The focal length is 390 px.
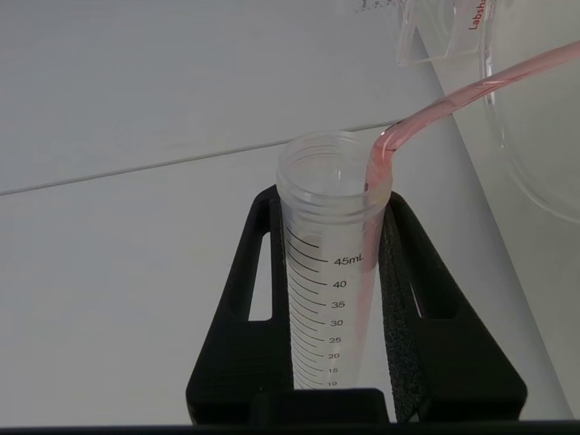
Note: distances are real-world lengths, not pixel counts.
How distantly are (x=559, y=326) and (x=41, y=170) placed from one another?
1.825 feet

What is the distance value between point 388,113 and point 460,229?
5.95 inches

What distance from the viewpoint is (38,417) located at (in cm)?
38.0

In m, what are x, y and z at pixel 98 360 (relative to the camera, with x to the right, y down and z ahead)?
(-0.187, 0.140, 0.384)

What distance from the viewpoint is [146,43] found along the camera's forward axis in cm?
51.8

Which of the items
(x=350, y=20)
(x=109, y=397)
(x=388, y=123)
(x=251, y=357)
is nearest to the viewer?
(x=251, y=357)

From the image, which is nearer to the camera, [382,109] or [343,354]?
[343,354]

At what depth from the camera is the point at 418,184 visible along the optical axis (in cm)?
39.6

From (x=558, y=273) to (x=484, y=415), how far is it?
292 millimetres

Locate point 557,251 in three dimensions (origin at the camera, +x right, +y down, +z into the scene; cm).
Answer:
(20.7, 2.6, 29.5)

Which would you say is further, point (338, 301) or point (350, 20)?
point (350, 20)

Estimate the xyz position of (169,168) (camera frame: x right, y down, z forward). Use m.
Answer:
(-0.137, -0.056, 0.448)

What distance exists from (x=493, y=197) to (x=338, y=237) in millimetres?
306

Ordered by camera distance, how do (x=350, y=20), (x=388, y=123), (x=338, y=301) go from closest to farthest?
(x=338, y=301) < (x=388, y=123) < (x=350, y=20)

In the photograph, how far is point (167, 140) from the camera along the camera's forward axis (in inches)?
18.01

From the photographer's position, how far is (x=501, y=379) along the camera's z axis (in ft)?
0.213

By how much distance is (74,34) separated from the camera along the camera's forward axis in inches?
21.41

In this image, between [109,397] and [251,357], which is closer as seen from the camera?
[251,357]

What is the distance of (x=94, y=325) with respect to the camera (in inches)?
15.65

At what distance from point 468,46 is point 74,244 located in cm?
43.4

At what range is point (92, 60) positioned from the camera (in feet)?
1.708

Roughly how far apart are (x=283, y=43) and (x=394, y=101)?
0.161 meters

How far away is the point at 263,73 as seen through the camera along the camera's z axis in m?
0.474
